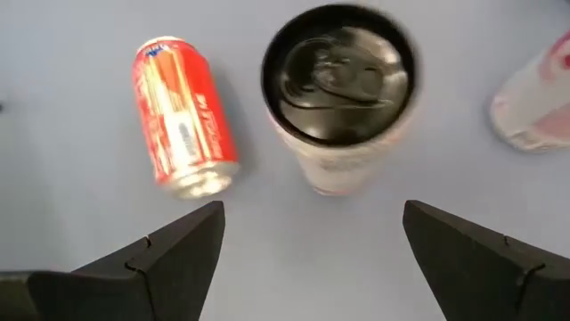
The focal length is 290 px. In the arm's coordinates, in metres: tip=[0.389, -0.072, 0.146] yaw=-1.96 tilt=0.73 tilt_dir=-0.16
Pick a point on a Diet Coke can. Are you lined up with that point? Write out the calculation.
Diet Coke can: at (339, 72)
Spot straight below the gripper: (333, 243)
Offset right in the image ≈ 0.013 m
Offset up in the image ≈ 0.050 m
Image right, in the arm's axes = (cos(yaw), sin(yaw)) = (cos(-1.96), sin(-1.96)) = (-0.379, -0.925)
Image up, in the arm's axes = (-sin(yaw), cos(yaw)) = (0.925, -0.379)
Move = offset right × image right + offset up × image up = 0.013 × (-0.379, -0.925) + 0.050 × (0.925, -0.379) = (0.041, -0.031) m
New position = tip + move = (0.389, -0.072) + (0.041, -0.031) = (0.430, -0.103) m
Distance to move = √(0.041² + (-0.031)²) = 0.051 m
Lined up (within 0.02 m)? 0.051 ≥ 0.02, so no
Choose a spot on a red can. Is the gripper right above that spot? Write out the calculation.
Red can: at (192, 154)
Spot straight below the gripper: (333, 243)
Offset right in the image ≈ -0.089 m
Offset up in the image ≈ 0.054 m
Image right, in the arm's axes = (cos(yaw), sin(yaw)) = (cos(-1.96), sin(-1.96)) = (-0.379, -0.925)
Image up, in the arm's axes = (-sin(yaw), cos(yaw)) = (0.925, -0.379)
Move = offset right × image right + offset up × image up = -0.089 × (-0.379, -0.925) + 0.054 × (0.925, -0.379) = (0.084, 0.062) m
New position = tip + move = (0.389, -0.072) + (0.084, 0.062) = (0.473, -0.010) m
Distance to move = √(0.084² + 0.062²) = 0.104 m
Lined up (within 0.02 m)? 0.104 ≥ 0.02, so no
